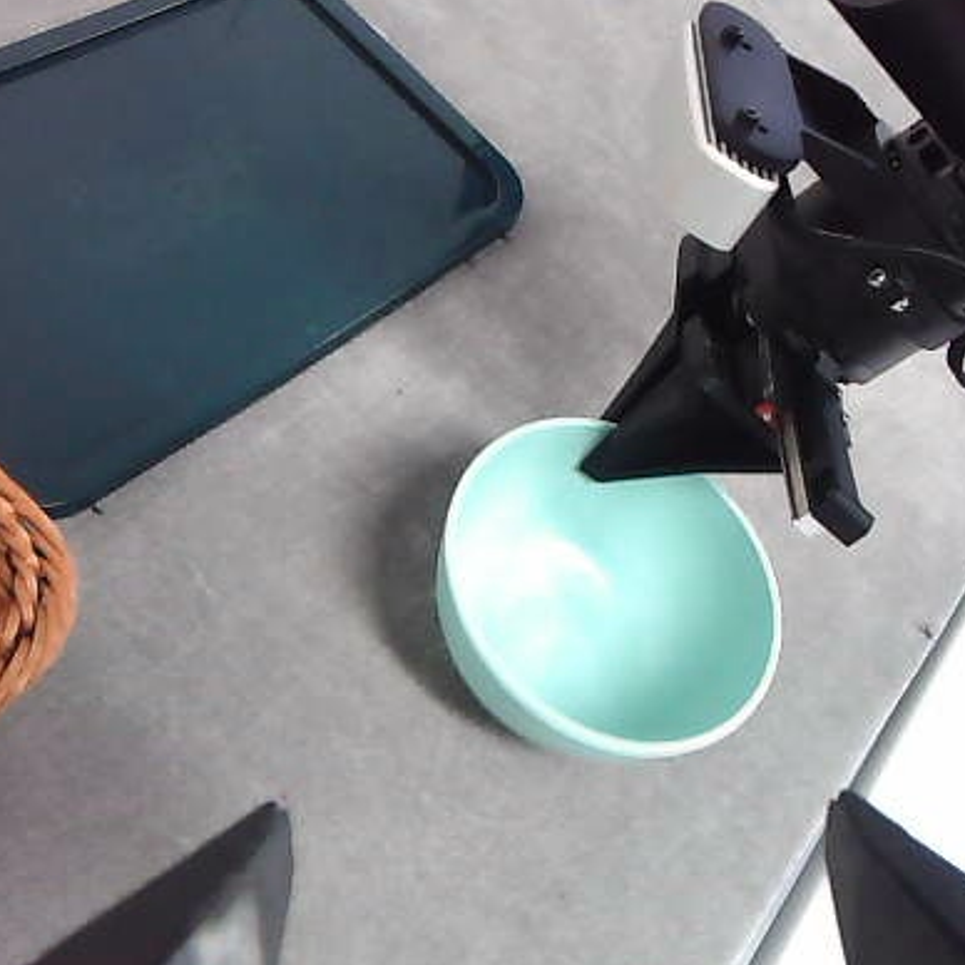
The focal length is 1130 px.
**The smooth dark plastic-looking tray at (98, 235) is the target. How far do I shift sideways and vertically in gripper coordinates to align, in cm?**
left: 16.7 centimeters, then up: 3.8 centimeters

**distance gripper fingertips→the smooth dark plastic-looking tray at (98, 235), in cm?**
35.8 centimeters

